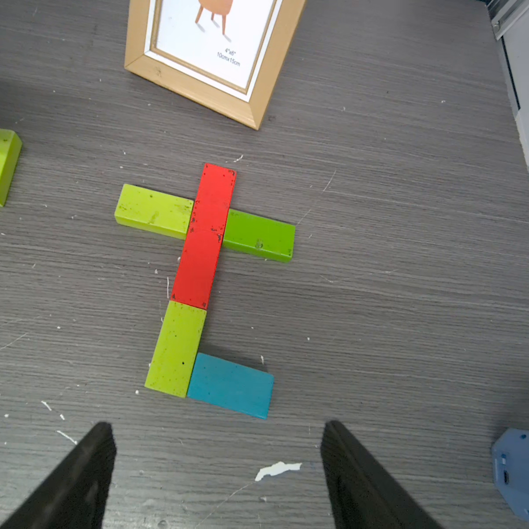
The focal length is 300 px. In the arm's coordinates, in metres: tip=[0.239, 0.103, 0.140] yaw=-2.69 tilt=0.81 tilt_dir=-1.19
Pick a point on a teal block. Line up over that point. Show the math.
Teal block: at (225, 384)
Going straight down, the gripper lands at: (211, 406)
Gap right in the image ≈ 0.010 m
Gap up in the image ≈ 0.013 m
Image right, in the arm's axes = (cos(yaw), sin(yaw)) = (cos(-2.69), sin(-2.69)) = (-0.900, -0.436)
Image up, in the arm's axes = (-sin(yaw), cos(yaw)) = (0.436, -0.900)
Move = gap right * image right + gap up * image up = 0.010 * (-0.900, -0.436) + 0.013 * (0.436, -0.900) = (-0.003, -0.016) m
Goal = tip + move = (0.239, 0.103) + (-0.003, -0.016) = (0.236, 0.087) m
Distance to move = sqrt((-0.003)^2 + (-0.016)^2) = 0.016 m
Lined up to begin with (within 0.02 m)? 0.016 < 0.02, so yes
